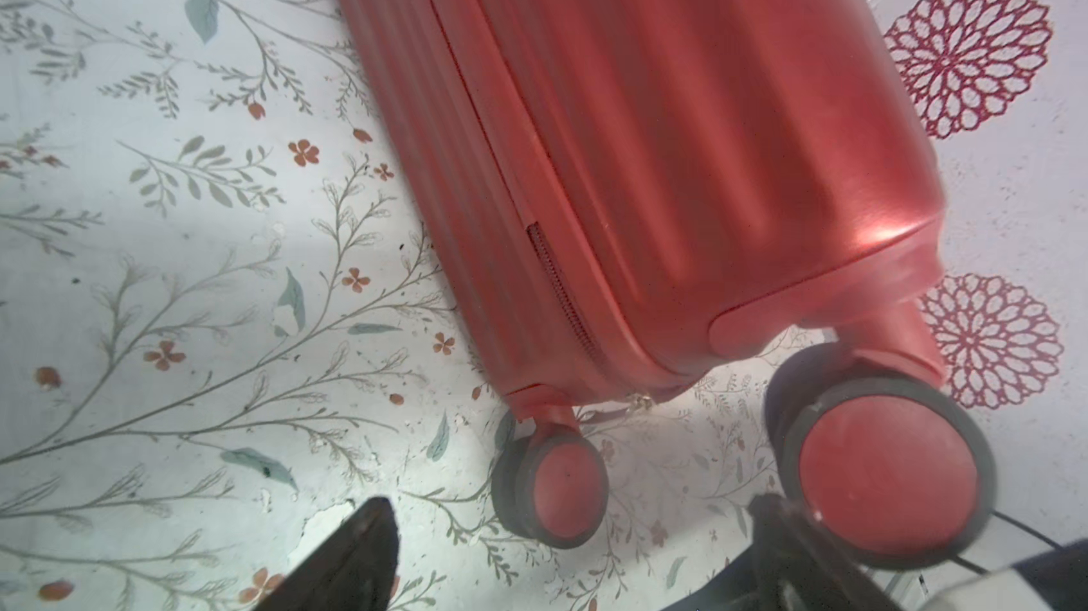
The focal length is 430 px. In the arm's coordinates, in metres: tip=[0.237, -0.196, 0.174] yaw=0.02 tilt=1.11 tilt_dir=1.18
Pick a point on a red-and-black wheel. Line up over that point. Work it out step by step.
Red-and-black wheel: at (549, 478)
Where the gripper would land: (368, 521)
Gap right in the picture ≈ 0.073 m
Gap up in the picture ≈ 0.019 m
Picture right, in the arm's axes = (cos(yaw), sin(yaw)) = (cos(0.02), sin(0.02)) = (1.000, 0.020)
Picture up, in the arm's axes = (-sin(yaw), cos(yaw)) = (-0.020, 1.000)
Move = gap right · picture right + gap up · picture up = 0.073 · (1.000, 0.020) + 0.019 · (-0.020, 1.000) = (0.073, 0.020) m
New position = tip + move = (0.237, -0.196) + (0.073, 0.020) = (0.310, -0.176) m
Distance to move = √(0.073² + 0.020²) = 0.076 m
Already lined up (within 0.02 m)? 0.076 ≥ 0.02, so no
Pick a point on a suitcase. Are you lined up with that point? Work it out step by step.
Suitcase: at (656, 133)
Where the gripper would land: (368, 521)
Gap right in the picture ≈ 0.018 m
Gap up in the picture ≈ 0.108 m
Picture right, in the arm's axes = (cos(yaw), sin(yaw)) = (cos(0.02), sin(0.02)) = (1.000, 0.020)
Picture up, in the arm's axes = (-sin(yaw), cos(yaw)) = (-0.020, 1.000)
Move = gap right · picture right + gap up · picture up = 0.018 · (1.000, 0.020) + 0.108 · (-0.020, 1.000) = (0.016, 0.108) m
New position = tip + move = (0.237, -0.196) + (0.016, 0.108) = (0.253, -0.088) m
Distance to move = √(0.016² + 0.108²) = 0.109 m
Lined up (within 0.02 m)? 0.109 ≥ 0.02, so no
